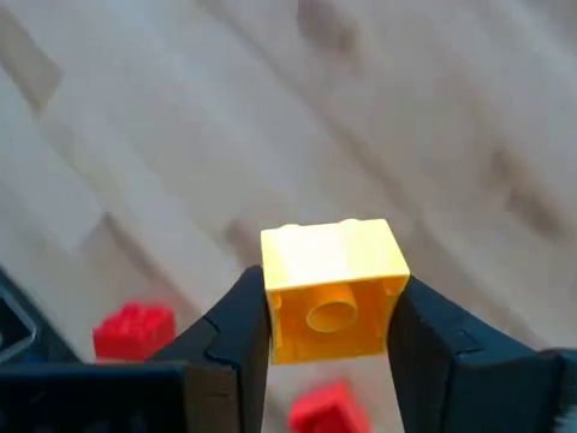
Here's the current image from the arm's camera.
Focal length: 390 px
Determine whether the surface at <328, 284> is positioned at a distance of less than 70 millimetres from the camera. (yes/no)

no

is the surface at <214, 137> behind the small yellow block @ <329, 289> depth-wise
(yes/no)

yes

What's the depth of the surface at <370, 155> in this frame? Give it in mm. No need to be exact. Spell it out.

one hundred eighty-seven millimetres

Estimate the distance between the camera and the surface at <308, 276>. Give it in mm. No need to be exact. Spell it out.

eighty-eight millimetres

